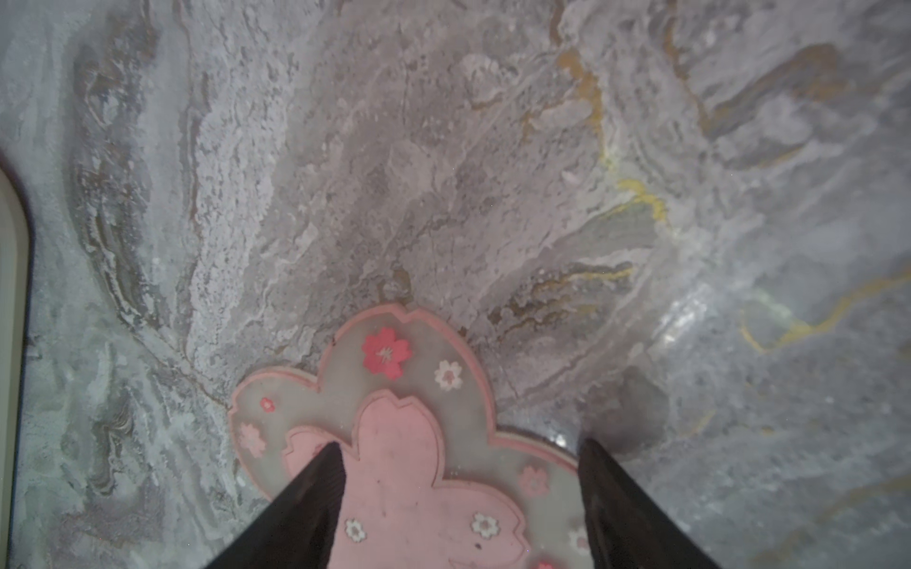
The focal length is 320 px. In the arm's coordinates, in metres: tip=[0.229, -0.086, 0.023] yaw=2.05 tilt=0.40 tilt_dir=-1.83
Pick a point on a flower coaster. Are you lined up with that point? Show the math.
Flower coaster: at (463, 494)
Spot straight below the gripper: (467, 428)
Offset right in the picture ≈ -0.001 m
Offset up in the picture ≈ -0.025 m
Picture right, in the arm's axes = (cos(yaw), sin(yaw)) = (cos(2.05), sin(2.05)) = (-0.461, 0.887)
Picture up, in the arm's axes = (-sin(yaw), cos(yaw)) = (-0.887, -0.461)
Move = offset right × picture right + offset up × picture up = -0.001 × (-0.461, 0.887) + (-0.025) × (-0.887, -0.461) = (0.023, 0.011) m
New position = tip + move = (0.229, -0.086) + (0.023, 0.011) = (0.252, -0.075) m
Length of the move = √(0.023² + 0.011²) = 0.025 m
Lined up (within 0.02 m)? 0.025 ≥ 0.02, so no
